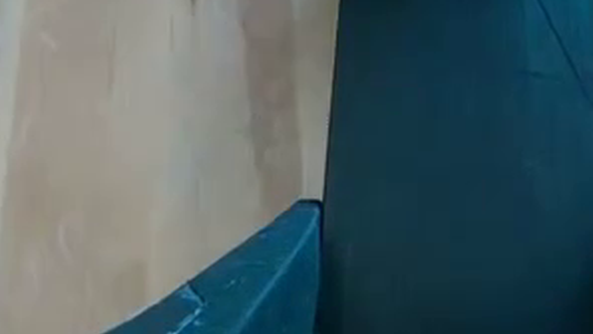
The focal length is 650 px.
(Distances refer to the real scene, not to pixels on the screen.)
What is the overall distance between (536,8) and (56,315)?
14.9 centimetres

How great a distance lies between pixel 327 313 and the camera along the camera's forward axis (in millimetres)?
95

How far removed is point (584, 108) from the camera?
0.097 m

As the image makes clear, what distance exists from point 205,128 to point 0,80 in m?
0.071

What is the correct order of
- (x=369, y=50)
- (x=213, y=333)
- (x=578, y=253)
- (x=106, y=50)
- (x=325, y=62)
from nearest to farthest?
(x=213, y=333)
(x=578, y=253)
(x=369, y=50)
(x=325, y=62)
(x=106, y=50)

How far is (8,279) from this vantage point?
196 mm

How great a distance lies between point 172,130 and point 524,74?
0.389 feet

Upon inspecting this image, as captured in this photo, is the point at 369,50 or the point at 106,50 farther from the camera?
the point at 106,50

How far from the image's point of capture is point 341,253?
0.321ft

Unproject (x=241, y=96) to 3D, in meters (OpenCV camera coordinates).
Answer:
(-0.015, -0.021, 0.192)

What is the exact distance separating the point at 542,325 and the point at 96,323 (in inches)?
5.15

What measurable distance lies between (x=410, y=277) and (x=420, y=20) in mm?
45

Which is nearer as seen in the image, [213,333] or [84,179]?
[213,333]

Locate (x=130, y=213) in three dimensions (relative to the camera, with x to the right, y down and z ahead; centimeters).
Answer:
(-4.5, 1.3, 19.1)

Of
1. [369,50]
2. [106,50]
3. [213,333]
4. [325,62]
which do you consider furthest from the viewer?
[106,50]

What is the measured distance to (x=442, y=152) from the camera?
0.101 metres

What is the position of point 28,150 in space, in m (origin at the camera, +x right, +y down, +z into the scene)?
(-0.077, -0.006, 0.207)

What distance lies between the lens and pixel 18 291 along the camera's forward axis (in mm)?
194

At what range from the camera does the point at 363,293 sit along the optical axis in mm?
95

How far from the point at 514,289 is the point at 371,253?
22mm

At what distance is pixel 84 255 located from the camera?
19.2 centimetres

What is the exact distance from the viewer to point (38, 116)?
0.209 metres
